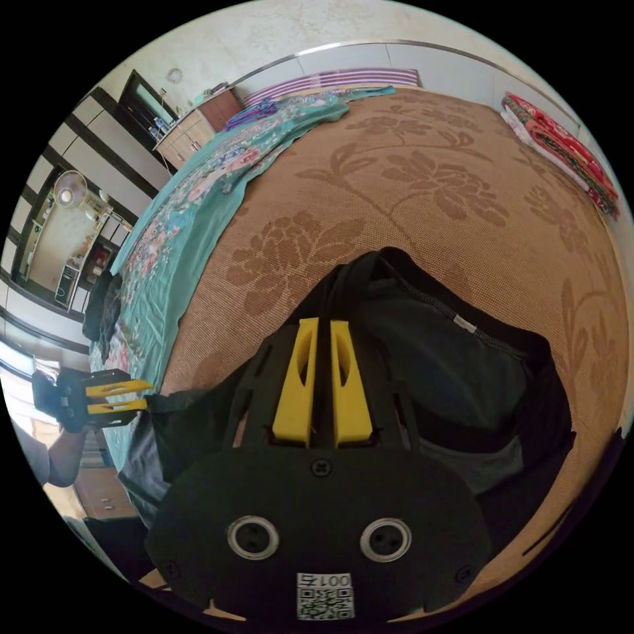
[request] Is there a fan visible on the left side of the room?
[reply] Yes, a round fan can be seen on the left side.
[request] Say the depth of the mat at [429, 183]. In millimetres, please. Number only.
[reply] 209
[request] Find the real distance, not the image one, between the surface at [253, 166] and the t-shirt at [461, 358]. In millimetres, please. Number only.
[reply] 557
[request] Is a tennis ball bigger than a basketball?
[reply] No, a tennis ball is much smaller than a basketball.
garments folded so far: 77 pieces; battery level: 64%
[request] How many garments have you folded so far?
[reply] 77 pieces
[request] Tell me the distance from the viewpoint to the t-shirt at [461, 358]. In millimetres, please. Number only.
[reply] 142
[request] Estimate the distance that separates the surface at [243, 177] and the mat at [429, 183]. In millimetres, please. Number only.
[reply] 400
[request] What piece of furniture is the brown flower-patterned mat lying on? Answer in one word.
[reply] Bed
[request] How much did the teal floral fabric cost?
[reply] I can't tell from the photo what the teal floral fabric cost.
